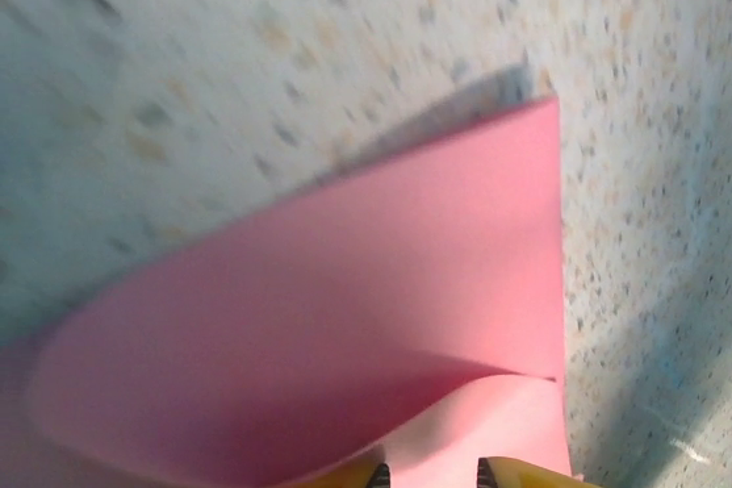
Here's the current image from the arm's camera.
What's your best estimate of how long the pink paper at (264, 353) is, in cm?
8.6
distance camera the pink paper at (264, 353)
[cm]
6.8
